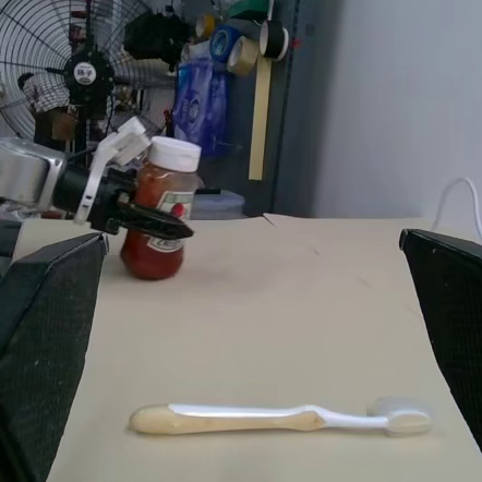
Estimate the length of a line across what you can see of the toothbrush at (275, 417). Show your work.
True size ≈ 18.7 cm
Edges: (131, 417), (430, 417)
Size in pixels = 430 - 131 = 299 px
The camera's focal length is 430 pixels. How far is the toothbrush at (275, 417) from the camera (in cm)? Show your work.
Distance from the camera = focal length · true size / size in pixels = 430 · 18.7 / 299 = 26.9 cm
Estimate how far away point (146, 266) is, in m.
0.442
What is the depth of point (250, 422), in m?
0.252
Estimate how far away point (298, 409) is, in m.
0.263
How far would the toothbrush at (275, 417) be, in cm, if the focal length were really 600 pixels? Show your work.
Distance from the camera = focal length · true size / size in pixels = 600 · 18.7 / 299 = 37.5 cm
